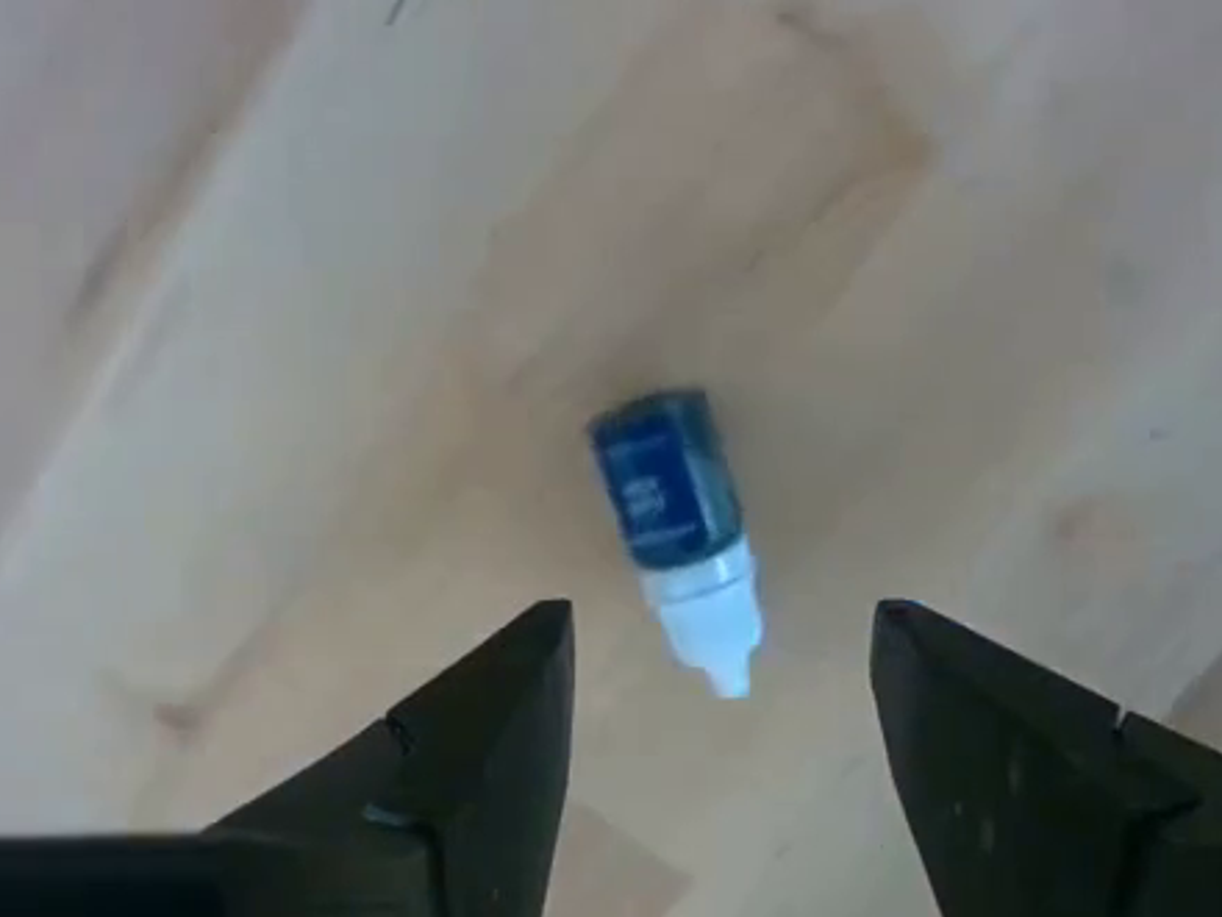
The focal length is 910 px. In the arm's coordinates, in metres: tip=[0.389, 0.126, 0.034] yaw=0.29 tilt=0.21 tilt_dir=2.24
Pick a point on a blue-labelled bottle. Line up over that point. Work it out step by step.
Blue-labelled bottle: pixel (676, 529)
Spot straight below the gripper: (742, 591)
Error right in the image ~ -0.009 m
Error up in the image ~ 0.010 m
Image right, in the arm's axes = (cos(yaw), sin(yaw)) = (cos(0.29), sin(0.29)) = (0.958, 0.286)
Image up, in the arm's axes = (-sin(yaw), cos(yaw)) = (-0.286, 0.958)
Move = error right * image right + error up * image up = -0.009 * (0.958, 0.286) + 0.010 * (-0.286, 0.958) = (-0.011, 0.007) m
New position = tip + move = (0.389, 0.126) + (-0.011, 0.007) = (0.378, 0.133) m
Length of the move = sqrt((-0.011)**2 + 0.007**2) = 0.013 m
Lined up to begin with (within 0.02 m)? 0.013 < 0.02, so yes
